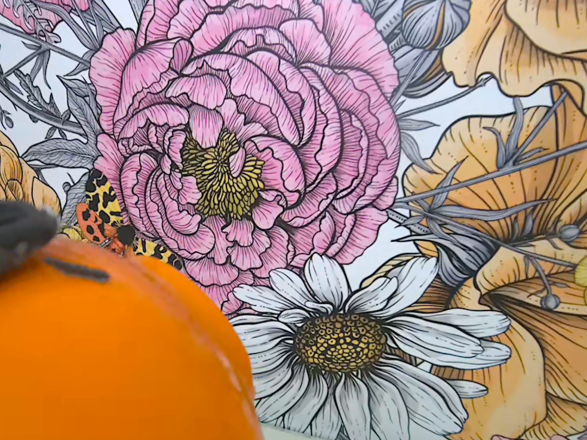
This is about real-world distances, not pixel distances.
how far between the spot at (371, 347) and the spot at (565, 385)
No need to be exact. 191 millimeters.
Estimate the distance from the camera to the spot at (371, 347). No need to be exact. 471 millimeters.
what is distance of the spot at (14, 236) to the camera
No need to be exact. 57 millimeters.
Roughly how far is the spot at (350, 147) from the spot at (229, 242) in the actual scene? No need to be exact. 163 millimeters.
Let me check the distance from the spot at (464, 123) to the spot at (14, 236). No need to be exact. 399 millimeters.
